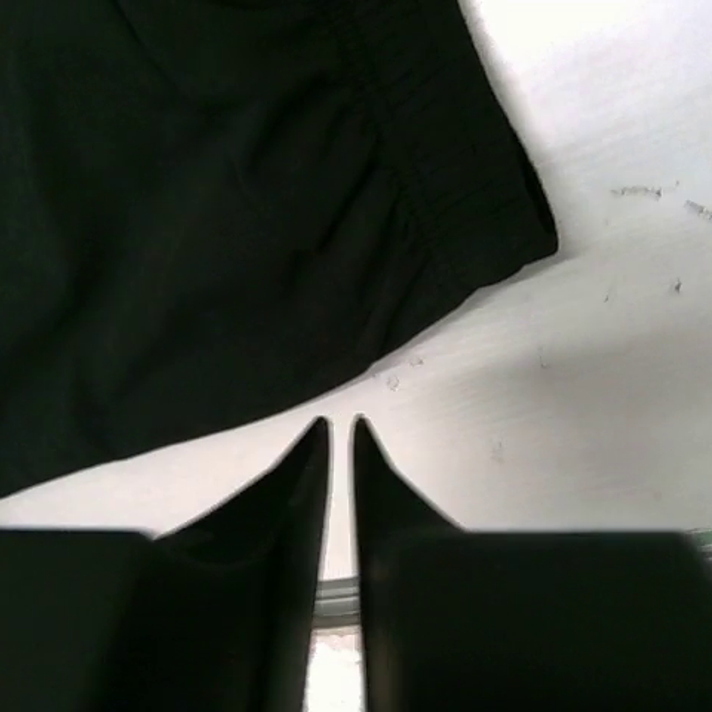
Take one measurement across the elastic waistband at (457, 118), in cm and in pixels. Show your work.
True size ≈ 3.9 cm
Opposite edges: (389, 149), (497, 100)
Size in pixels = √((497 − 389)² + (149 − 100)²) = 119 px
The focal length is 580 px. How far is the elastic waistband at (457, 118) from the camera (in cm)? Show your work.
Distance from the camera = focal length × true size ÷ size in pixels = 580 × 3.9 ÷ 119 = 19.0 cm
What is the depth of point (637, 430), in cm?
21.9
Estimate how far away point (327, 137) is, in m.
0.20
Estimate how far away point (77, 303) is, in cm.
27.0
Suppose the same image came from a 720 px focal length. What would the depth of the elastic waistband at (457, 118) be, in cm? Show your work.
Distance from the camera = focal length × true size ÷ size in pixels = 720 × 3.9 ÷ 119 = 23.6 cm
